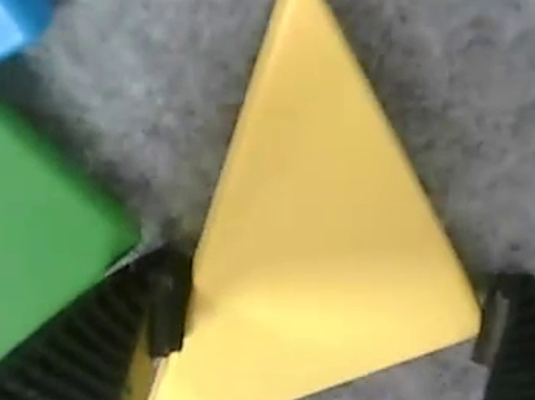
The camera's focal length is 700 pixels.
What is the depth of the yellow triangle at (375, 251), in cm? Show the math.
Actual size ≈ 4.1 cm
Edge pixels: (213, 200), (467, 280)
Size in pixels = sqrt((467 - 213)^2 + (280 - 200)^2) = 266 px
Distance from the camera = focal length * actual size / size in pixels = 700 * 4.1 / 266 = 10.8 cm
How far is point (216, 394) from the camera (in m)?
0.13
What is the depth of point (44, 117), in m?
0.10
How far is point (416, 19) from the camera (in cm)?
8.7
